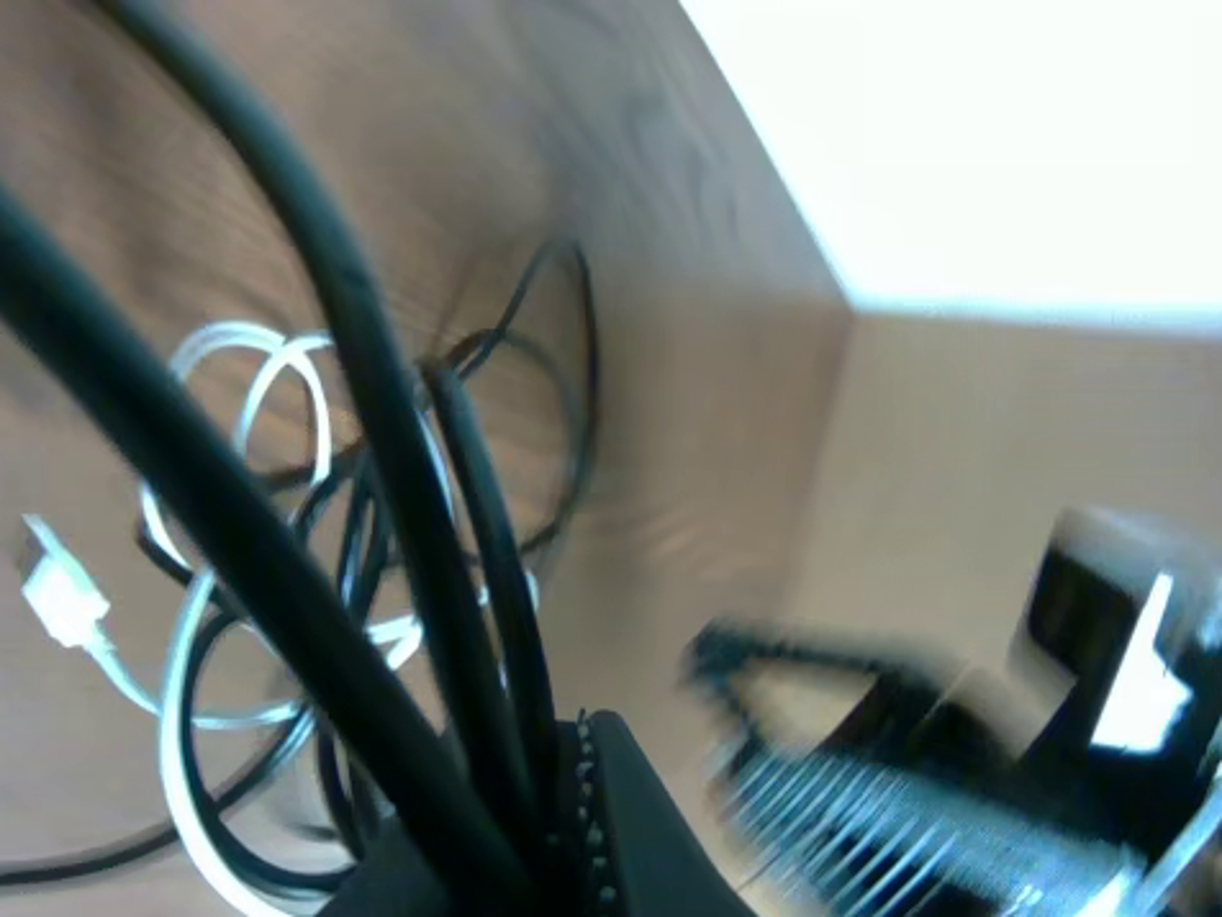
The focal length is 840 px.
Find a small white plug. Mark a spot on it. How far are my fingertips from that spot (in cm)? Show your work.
Where the fingertips would meet: pixel (531, 758), depth ≈ 9.5 cm
Small white plug: pixel (62, 594), depth ≈ 26.1 cm
Forward = object depth - fingertip depth = 26.1 - 9.5 = 16.6 cm
Right of the fingertips ≈ -15.0 cm
Down from the fingertips ≈ 0.8 cm
Total distance = sqrt(forward^2 + right^2 + down^2) = sqrt(16.6^2 + (-15.0)^2 + 0.8^2) = 22.4 cm
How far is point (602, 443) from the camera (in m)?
0.546
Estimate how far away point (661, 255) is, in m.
0.566
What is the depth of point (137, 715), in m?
0.302
